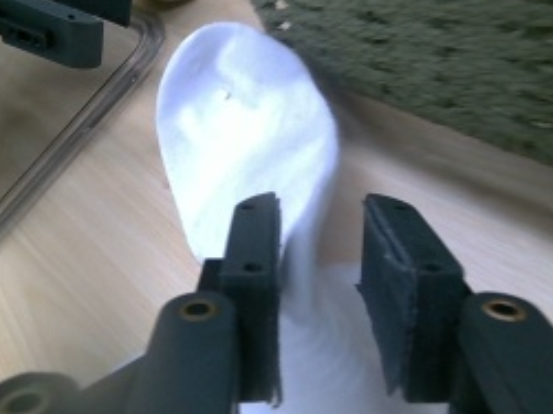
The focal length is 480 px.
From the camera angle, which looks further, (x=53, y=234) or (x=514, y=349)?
(x=53, y=234)

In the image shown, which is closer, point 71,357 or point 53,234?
point 71,357

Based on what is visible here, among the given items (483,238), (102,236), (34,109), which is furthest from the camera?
(34,109)

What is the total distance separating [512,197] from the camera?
0.505 ft

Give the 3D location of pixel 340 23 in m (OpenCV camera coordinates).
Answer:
(0.023, -0.065, 0.167)

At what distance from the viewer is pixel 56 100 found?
28.7 cm

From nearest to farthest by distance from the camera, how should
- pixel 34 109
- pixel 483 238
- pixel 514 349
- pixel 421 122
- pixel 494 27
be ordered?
pixel 514 349
pixel 494 27
pixel 483 238
pixel 421 122
pixel 34 109

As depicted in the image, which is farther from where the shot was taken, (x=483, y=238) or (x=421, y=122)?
(x=421, y=122)

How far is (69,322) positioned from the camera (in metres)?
0.204

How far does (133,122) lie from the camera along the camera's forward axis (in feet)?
0.820

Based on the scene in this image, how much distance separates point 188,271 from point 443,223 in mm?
99

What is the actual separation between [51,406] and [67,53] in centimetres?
17.4

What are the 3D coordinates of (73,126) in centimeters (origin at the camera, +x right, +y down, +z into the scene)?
(-11.1, -4.4, 26.2)

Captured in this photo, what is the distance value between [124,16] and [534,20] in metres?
0.187

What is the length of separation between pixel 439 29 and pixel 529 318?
0.322ft

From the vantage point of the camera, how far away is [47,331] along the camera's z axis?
0.678 ft

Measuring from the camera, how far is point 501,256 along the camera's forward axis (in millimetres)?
147

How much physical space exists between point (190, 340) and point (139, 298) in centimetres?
14.2

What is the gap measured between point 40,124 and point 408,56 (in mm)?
222

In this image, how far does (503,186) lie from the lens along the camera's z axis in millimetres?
157

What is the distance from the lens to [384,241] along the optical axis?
88 millimetres

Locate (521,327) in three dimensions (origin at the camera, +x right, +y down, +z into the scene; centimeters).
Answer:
(3.3, 1.6, 6.4)

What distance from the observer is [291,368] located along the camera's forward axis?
144mm
